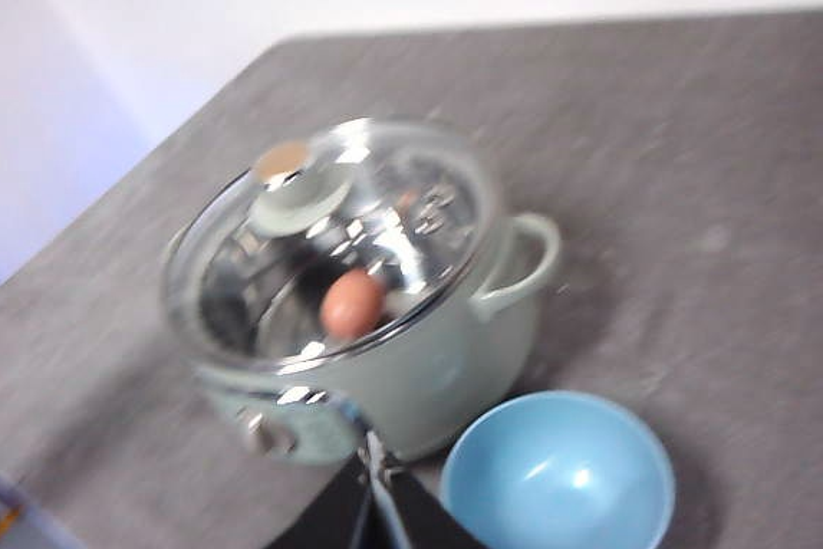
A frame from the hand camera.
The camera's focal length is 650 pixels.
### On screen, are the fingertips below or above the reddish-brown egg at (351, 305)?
Below.

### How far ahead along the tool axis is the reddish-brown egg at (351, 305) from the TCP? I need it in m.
Roughly 0.32 metres.

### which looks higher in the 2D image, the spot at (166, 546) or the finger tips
The finger tips.

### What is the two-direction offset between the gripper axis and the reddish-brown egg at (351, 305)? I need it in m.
Left by 0.02 metres, down by 0.07 metres.

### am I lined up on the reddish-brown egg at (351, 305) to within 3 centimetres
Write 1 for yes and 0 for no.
0

